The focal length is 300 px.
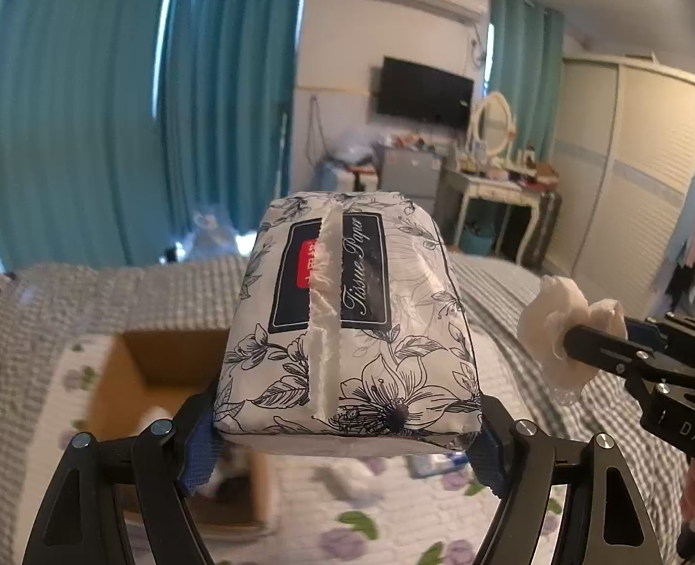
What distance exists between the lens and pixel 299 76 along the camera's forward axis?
167.2 cm

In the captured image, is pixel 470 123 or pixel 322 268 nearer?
pixel 322 268

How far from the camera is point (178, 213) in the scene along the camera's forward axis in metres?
1.95

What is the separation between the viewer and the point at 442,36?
5.267 ft

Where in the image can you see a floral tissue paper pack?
(350,320)

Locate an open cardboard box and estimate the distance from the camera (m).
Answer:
(148, 369), 0.340 m

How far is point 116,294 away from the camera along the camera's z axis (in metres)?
0.49

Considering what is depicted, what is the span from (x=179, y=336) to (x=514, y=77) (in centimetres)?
272.6

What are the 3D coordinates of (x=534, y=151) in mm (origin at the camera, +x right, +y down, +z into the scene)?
(1633, -1149, 2115)

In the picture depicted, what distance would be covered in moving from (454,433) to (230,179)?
222.4cm

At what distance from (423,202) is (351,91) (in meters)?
0.91

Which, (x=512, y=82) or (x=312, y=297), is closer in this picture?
(x=312, y=297)

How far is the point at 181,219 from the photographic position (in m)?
1.98

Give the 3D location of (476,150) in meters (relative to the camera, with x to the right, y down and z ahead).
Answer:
(0.981, -1.005, 2.011)

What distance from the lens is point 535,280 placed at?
27.93 inches

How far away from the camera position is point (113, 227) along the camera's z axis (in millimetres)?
1156

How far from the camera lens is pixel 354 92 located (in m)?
1.78

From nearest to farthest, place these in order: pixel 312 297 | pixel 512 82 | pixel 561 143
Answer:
pixel 312 297
pixel 512 82
pixel 561 143

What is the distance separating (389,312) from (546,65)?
3.02m
